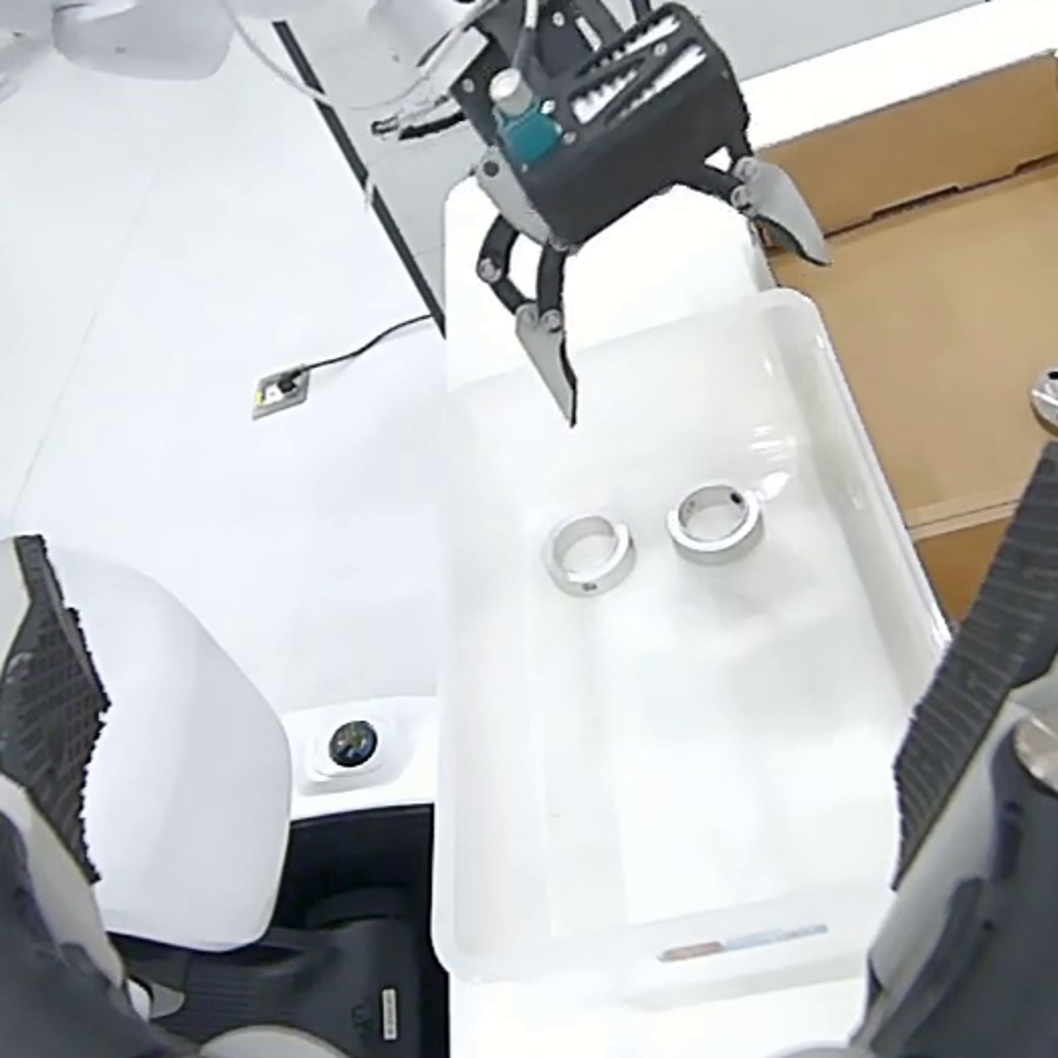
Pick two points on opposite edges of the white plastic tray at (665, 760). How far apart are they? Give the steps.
True span ≈ 31.4 cm
Opposite edges: (682, 999), (700, 315)
Span in the image = √((700 - 682)² + (999 - 315)²) = 684 px
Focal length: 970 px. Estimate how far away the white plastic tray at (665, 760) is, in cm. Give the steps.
Distance from the camera = focal length × true span / span in the image = 970 × 31.4 / 684 = 44.5 cm
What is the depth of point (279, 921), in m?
0.525
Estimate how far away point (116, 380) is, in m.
2.372
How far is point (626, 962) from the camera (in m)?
0.327
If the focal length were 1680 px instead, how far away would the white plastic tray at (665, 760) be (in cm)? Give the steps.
Distance from the camera = focal length × true span / span in the image = 1680 × 31.4 / 684 = 77.1 cm
